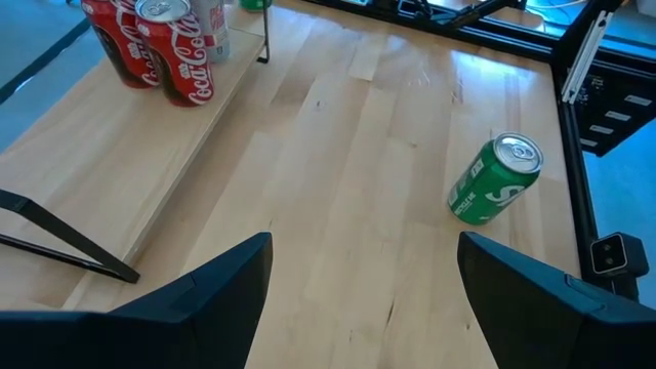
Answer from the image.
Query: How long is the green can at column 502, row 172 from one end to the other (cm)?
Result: approx. 12.7 centimetres
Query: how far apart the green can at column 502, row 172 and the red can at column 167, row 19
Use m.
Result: approx. 0.384 metres
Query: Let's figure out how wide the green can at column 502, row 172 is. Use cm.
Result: approx. 6.2 centimetres
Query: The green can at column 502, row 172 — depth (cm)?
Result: approx. 34.6 centimetres
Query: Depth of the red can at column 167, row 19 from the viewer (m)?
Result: approx. 0.341 metres
